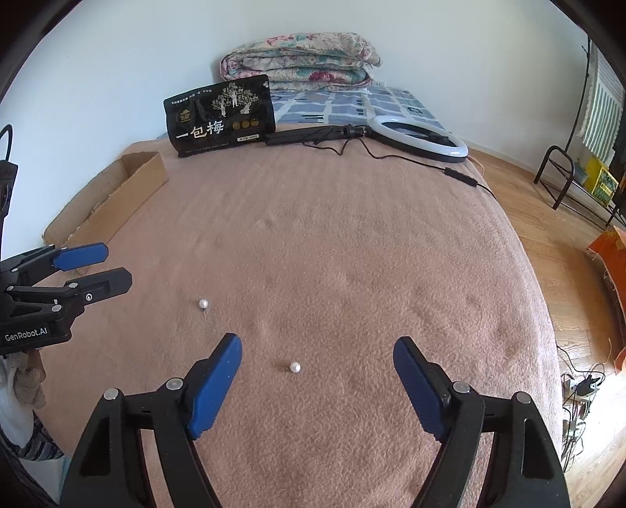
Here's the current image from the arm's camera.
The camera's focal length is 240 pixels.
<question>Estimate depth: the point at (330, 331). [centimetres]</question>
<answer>~20.4 cm.</answer>
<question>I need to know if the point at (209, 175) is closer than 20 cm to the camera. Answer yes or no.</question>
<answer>No.</answer>
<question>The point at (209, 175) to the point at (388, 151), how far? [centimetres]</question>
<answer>~35.0 cm.</answer>
